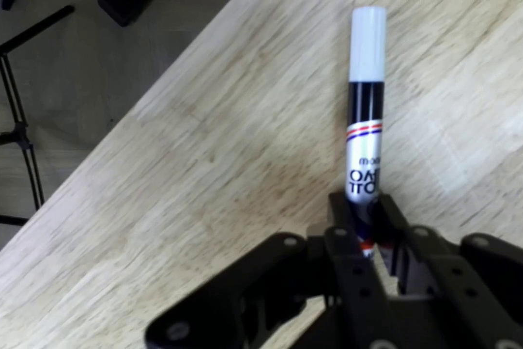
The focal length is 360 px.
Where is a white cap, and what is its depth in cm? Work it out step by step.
Position in the image: (368, 16)
Endpoints: (350, 43), (385, 44)
Size in pixels = sqrt((385 - 350)**2 + (44 - 43)**2) = 35 px
Actual size ~ 1.4 cm
Depth = focal length * actual size / size in pixels = 360 * 1.4 / 35 = 14.4 cm
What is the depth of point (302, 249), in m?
0.117
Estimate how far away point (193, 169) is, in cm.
16.7
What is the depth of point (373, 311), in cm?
8.1
